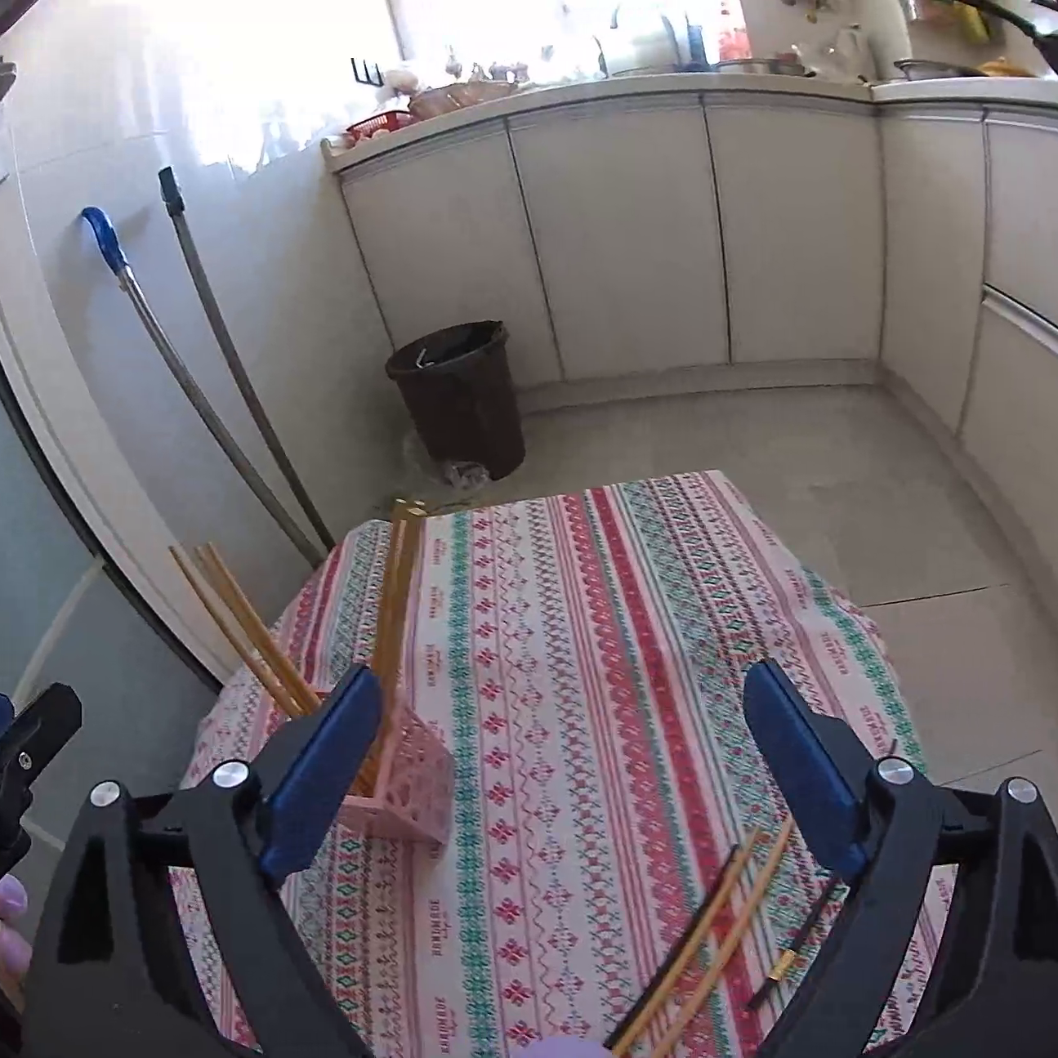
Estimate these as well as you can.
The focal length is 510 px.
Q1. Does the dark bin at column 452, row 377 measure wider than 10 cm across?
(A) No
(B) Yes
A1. (B) Yes

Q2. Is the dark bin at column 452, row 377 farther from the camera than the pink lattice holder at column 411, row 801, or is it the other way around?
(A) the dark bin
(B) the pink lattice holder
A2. (A) the dark bin

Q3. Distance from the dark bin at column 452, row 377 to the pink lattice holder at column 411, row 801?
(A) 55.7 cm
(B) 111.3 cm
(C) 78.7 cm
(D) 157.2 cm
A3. (C) 78.7 cm

